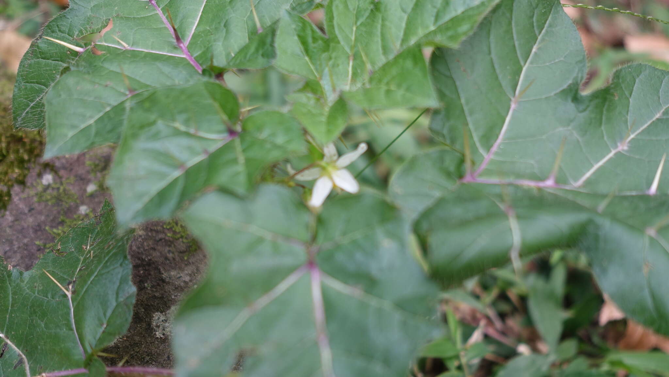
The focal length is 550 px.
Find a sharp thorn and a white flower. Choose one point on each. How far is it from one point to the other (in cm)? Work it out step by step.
Sharp thorn: at (657, 177), depth ≈ 13.4 cm
White flower: at (331, 173), depth ≈ 14.7 cm
Difference across the image ≈ 8.0 cm
Depth difference = 14.7 - 13.4 = 1.3 cm
Straight-line distance = sqrt(difference across the image^2 + depth difference^2) = sqrt(8.0^2 + 1.3^2) = 8.1 cm
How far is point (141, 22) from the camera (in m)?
0.157
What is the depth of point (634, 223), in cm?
12.5
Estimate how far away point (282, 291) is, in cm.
11.4
